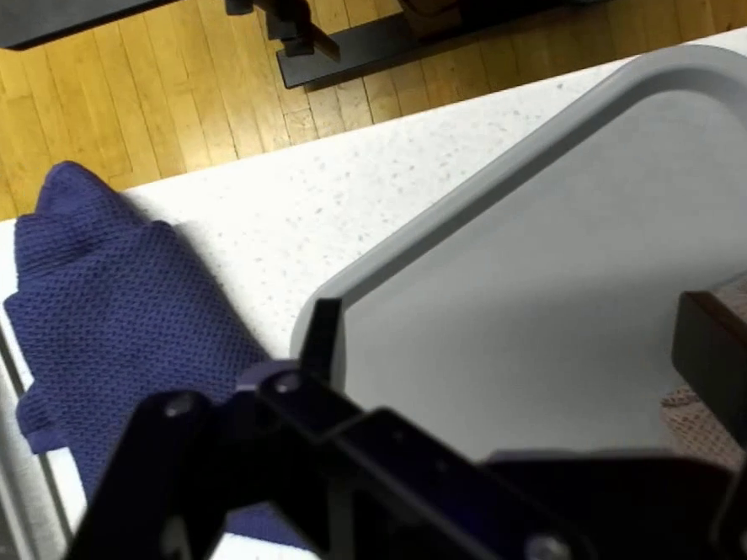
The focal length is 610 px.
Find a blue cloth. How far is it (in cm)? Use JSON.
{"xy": [132, 333], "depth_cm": 35.6}
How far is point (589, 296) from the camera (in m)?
0.34
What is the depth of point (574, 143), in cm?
33.1
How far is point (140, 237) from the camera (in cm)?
34.8
